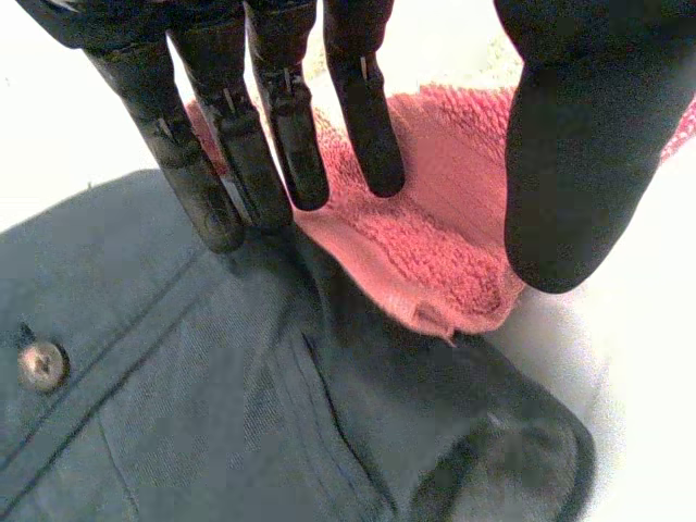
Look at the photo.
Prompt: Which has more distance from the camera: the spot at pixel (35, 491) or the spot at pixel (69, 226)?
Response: the spot at pixel (69, 226)

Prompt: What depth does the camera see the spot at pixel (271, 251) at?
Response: 5.6 inches

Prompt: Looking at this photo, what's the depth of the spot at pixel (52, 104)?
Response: 18.5 inches

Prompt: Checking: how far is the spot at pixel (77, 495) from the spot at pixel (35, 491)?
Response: 0.6 inches

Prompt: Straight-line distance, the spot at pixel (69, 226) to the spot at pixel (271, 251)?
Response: 3.0 inches

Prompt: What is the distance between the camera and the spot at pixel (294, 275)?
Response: 5.4 inches

